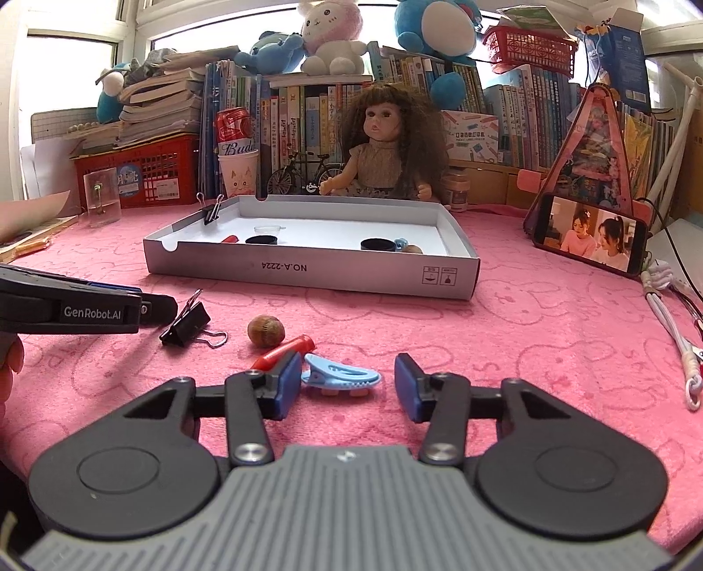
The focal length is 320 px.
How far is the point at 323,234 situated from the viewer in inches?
15.54

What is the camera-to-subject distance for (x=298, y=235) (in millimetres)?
392

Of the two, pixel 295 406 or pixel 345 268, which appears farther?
pixel 345 268

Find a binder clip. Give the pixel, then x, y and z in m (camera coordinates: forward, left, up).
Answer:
[186, 325], at (0.189, 0.102, -0.029)

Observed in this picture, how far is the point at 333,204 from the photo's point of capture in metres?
0.457

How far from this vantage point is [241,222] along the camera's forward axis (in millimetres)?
447

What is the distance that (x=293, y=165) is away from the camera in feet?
2.024

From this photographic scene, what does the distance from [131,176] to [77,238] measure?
0.850 ft

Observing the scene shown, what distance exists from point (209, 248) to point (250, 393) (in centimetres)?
20.6

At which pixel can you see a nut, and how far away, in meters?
(266, 332), 0.182 meters

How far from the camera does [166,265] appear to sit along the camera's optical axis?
27.3cm

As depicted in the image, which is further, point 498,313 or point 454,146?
point 454,146

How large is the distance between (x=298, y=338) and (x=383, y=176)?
0.405 meters

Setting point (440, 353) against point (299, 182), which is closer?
point (440, 353)

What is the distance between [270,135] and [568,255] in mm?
572

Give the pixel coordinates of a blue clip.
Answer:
[340, 377]

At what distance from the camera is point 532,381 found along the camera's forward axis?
6.37 inches

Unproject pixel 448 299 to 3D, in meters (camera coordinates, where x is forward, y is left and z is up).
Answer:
(0.253, -0.081, -0.016)

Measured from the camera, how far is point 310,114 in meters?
0.603

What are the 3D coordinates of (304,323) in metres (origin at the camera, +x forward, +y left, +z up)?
(0.216, 0.028, -0.029)
